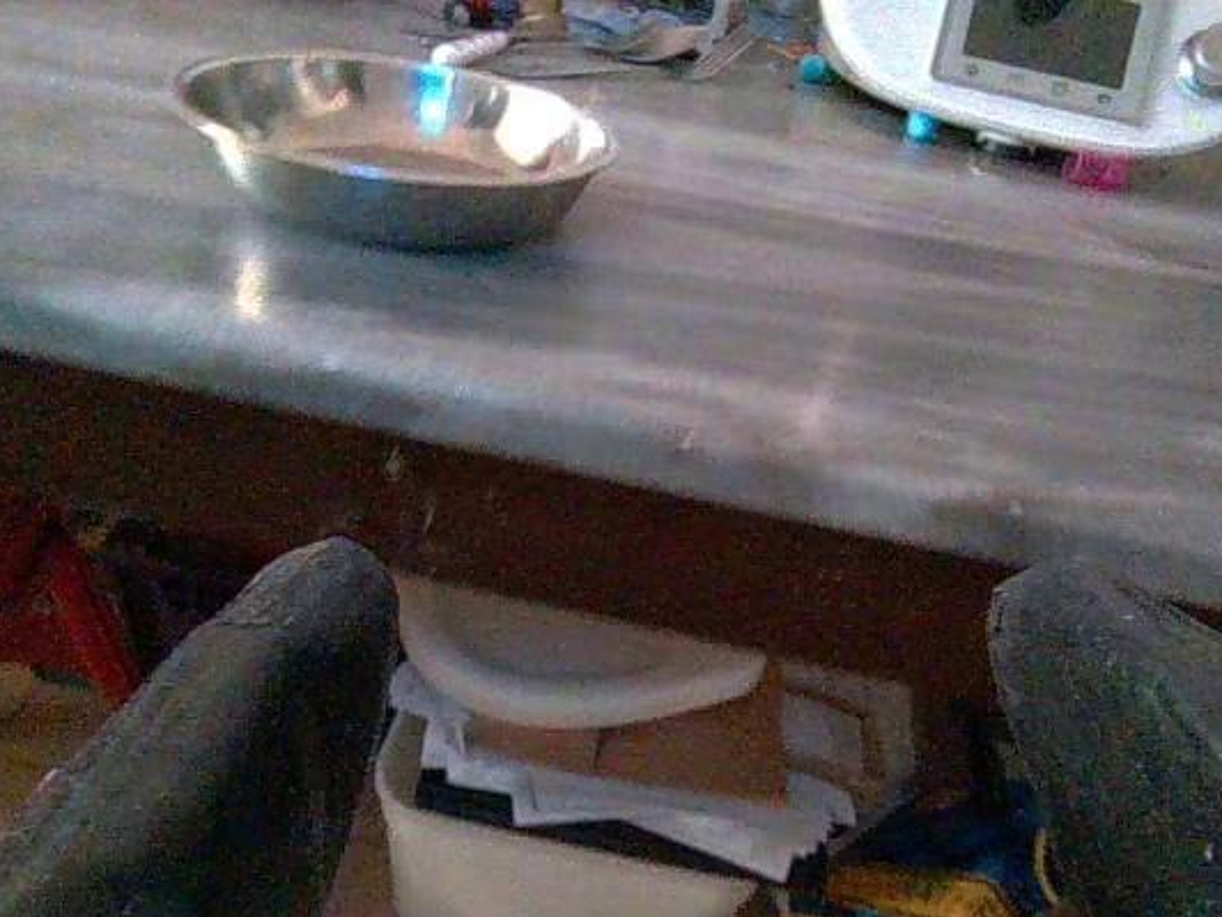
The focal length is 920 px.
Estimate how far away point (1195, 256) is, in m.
0.416
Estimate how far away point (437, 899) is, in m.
0.811
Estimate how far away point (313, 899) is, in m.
0.077
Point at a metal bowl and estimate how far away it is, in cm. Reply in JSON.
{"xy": [368, 148], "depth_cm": 32.8}
